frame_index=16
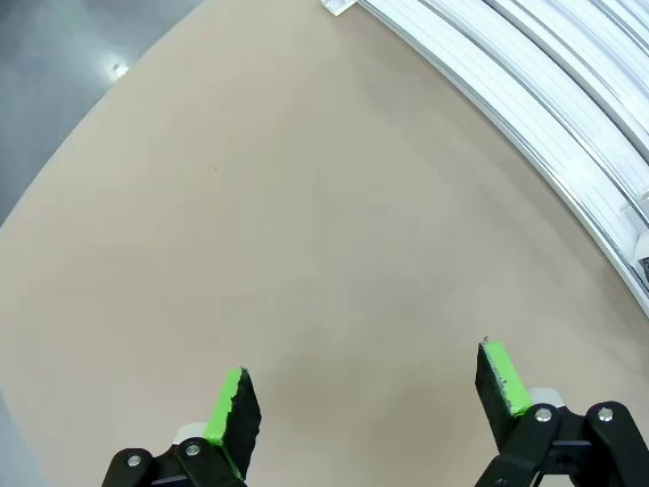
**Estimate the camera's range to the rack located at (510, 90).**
Roughly 23.9 centimetres

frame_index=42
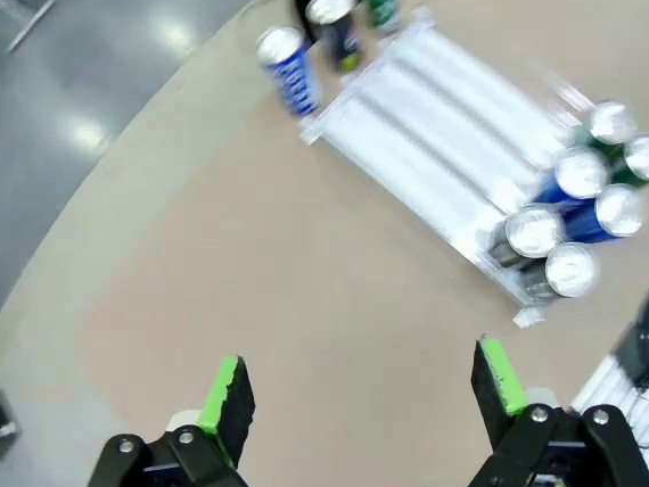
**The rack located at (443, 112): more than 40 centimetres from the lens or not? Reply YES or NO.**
YES

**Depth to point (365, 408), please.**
Roughly 47.4 centimetres

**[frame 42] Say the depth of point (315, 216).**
Roughly 52.7 centimetres

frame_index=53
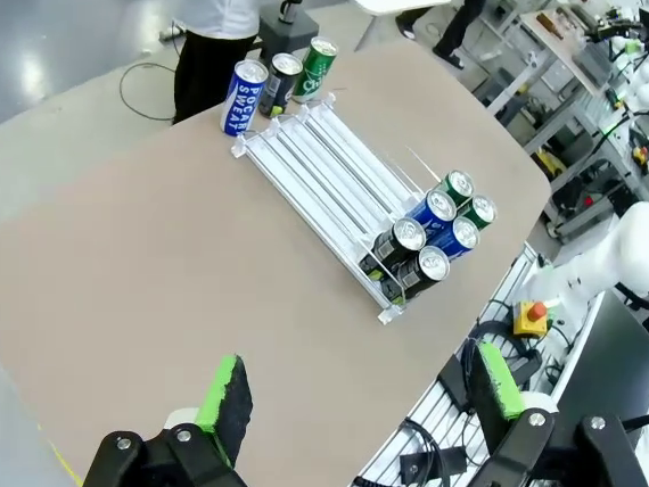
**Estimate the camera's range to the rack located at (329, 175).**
Roughly 71.9 centimetres

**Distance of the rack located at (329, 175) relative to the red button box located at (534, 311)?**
Roughly 56.7 centimetres

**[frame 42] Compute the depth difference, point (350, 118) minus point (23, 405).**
Roughly -67.1 centimetres

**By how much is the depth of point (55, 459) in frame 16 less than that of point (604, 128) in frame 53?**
146.5 centimetres

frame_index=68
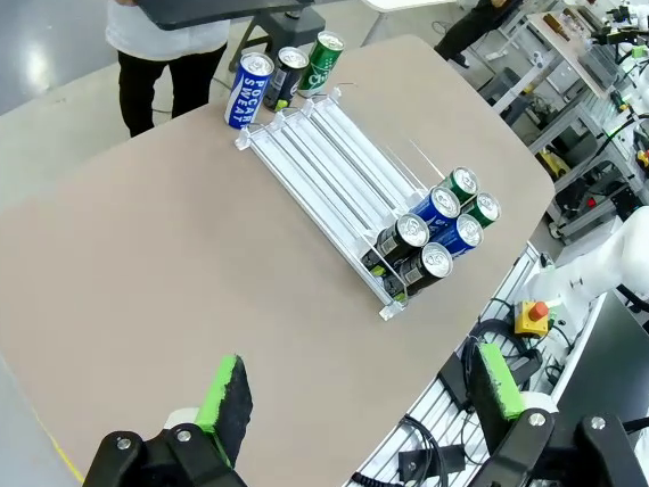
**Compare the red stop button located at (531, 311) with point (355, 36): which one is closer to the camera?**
The red stop button located at (531, 311)

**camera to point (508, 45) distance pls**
Roughly 319.5 centimetres

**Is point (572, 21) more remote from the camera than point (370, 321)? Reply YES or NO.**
YES

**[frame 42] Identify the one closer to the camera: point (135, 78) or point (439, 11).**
Point (439, 11)

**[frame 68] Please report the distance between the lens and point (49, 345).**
Roughly 43.7 centimetres

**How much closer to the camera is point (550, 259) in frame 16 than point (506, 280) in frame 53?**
76.7 centimetres

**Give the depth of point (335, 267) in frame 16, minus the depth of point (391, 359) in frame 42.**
-22.3 centimetres

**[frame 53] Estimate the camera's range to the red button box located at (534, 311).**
Roughly 85.6 centimetres

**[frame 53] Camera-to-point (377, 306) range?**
Roughly 64.8 centimetres

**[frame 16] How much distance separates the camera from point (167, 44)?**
Roughly 31.1 centimetres

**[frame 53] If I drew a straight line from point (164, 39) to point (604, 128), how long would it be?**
Roughly 241.4 centimetres

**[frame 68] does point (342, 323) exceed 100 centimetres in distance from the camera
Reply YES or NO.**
NO

